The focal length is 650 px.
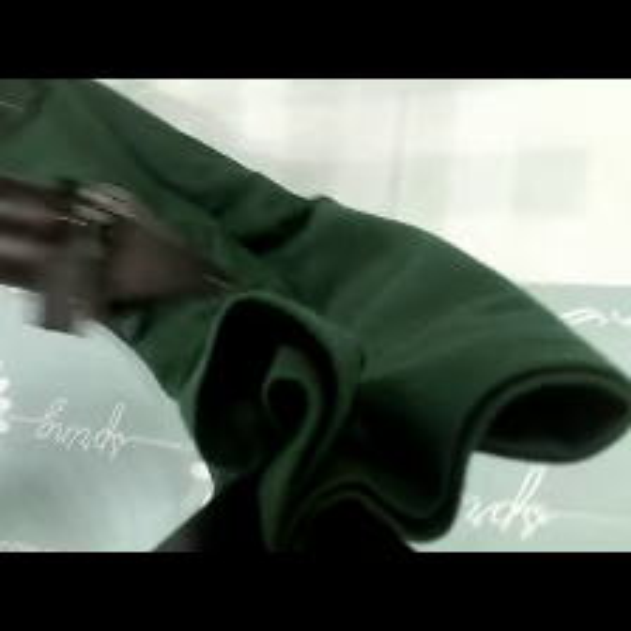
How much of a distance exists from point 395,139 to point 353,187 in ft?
0.133

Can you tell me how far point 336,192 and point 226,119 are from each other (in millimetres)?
109

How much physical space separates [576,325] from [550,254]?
44mm

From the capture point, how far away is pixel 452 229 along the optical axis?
40.9cm

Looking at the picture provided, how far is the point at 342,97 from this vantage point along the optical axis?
443mm

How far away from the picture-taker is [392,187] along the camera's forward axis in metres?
0.426

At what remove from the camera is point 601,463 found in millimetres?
364

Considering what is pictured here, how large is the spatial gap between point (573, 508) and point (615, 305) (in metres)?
0.118

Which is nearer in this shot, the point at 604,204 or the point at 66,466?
the point at 604,204

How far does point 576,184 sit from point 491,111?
69 millimetres

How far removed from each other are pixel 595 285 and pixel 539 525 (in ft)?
0.467

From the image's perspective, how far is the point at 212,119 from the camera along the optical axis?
490 millimetres

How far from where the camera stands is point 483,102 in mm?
401

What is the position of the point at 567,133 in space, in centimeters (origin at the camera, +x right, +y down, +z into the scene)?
(17.1, -12.7, 37.9)

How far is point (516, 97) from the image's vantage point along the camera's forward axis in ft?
1.284

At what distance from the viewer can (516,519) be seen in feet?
1.257

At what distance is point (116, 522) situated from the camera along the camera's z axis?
1.640ft

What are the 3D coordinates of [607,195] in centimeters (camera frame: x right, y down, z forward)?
(18.9, -8.8, 36.9)

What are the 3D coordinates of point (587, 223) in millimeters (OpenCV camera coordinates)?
(181, -73, 374)
